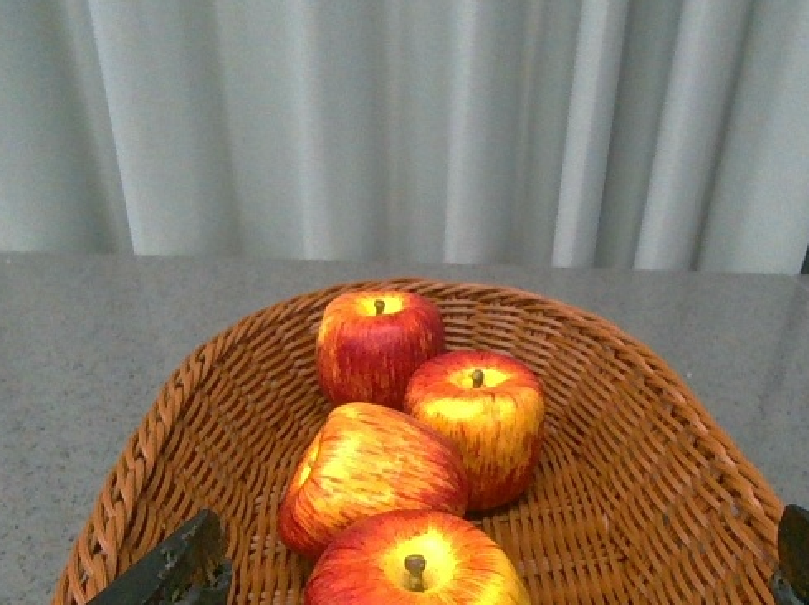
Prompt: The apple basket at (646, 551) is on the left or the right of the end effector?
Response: Right!

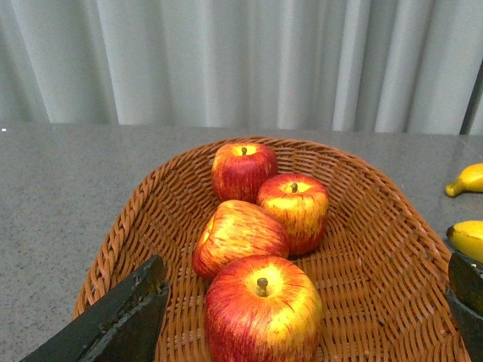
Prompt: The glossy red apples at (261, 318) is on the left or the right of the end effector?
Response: Left!

